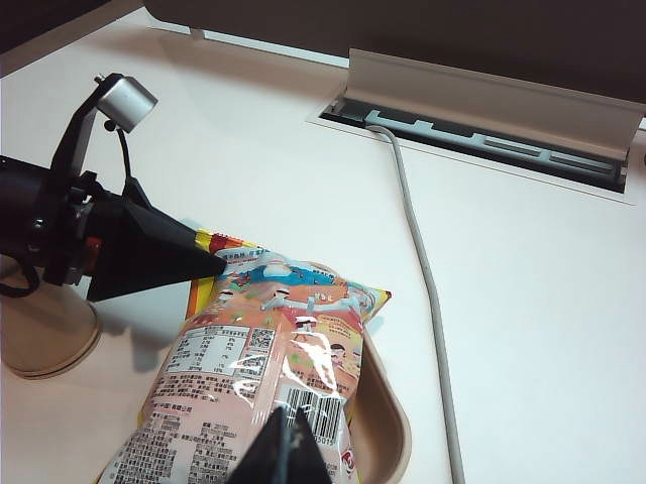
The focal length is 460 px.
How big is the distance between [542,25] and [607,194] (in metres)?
0.209

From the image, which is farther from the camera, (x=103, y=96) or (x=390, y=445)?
(x=390, y=445)

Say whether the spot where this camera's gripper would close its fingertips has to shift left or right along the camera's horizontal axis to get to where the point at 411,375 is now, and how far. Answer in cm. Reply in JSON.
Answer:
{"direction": "right", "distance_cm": 7.3}

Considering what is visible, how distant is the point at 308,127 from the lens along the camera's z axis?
60.3 centimetres

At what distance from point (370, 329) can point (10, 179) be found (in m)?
0.272

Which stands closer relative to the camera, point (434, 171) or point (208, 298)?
point (208, 298)

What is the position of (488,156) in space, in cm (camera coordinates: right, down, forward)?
(18.9, -10.0, 54.8)

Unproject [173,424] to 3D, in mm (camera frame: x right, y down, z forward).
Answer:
(-76, 89, 224)

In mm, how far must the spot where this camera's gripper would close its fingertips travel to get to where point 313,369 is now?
155

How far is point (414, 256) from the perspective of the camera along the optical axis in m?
0.441

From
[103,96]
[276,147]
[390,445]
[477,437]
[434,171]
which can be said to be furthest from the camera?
[276,147]

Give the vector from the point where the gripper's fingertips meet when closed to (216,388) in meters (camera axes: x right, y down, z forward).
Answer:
(-0.049, 0.039, 0.140)

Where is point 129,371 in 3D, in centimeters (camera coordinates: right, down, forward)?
(-15.8, 10.4, 36.7)

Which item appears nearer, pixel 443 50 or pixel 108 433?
pixel 108 433

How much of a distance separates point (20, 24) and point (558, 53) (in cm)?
305.9

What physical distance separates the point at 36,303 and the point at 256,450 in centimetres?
31.9

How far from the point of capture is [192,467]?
0.703 feet

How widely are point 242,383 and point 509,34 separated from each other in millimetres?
521

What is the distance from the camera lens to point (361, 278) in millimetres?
424

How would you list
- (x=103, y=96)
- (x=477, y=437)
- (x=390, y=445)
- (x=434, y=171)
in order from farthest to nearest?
(x=434, y=171) → (x=477, y=437) → (x=390, y=445) → (x=103, y=96)

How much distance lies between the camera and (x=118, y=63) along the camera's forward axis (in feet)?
2.472

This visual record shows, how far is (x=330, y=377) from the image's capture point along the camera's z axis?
24.6 cm

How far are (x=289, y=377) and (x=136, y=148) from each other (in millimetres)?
447

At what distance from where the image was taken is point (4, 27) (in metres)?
2.531

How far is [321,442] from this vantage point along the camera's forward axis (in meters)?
0.227

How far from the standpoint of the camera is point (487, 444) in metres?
0.318

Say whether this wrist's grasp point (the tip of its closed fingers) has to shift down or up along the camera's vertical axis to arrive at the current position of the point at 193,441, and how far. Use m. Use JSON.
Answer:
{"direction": "down", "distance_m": 0.059}
